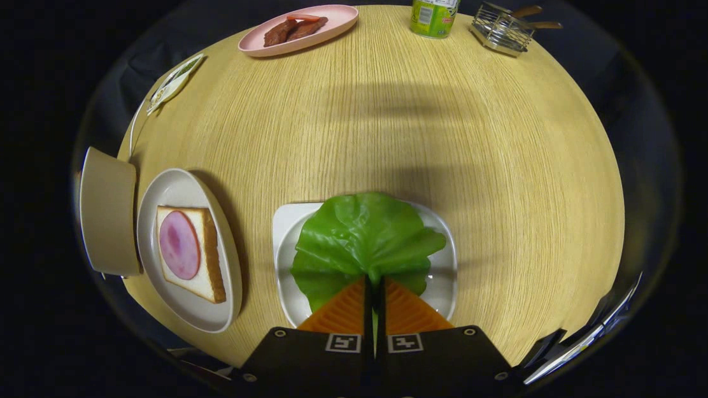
Query: Need depth of the white square tray at (442,276) from the camera.
Result: 140 millimeters
Query: Distance from camera to the point at (367,253): does it exceed 70 millimeters? Return a boolean.
Result: true
Query: For this image, determine the depth of the round wooden table at (409,117).
Result: 174 millimeters
Query: How far off is the broad green lettuce leaf at (361,238) from whoever took this picture?
Result: 140 millimeters
Query: How far back from the lens is the point at (248,201)?
Result: 177 millimeters
Query: Is the point at (397,76) nearer to the camera than the point at (303,228), or the other way round?
Result: the point at (303,228)
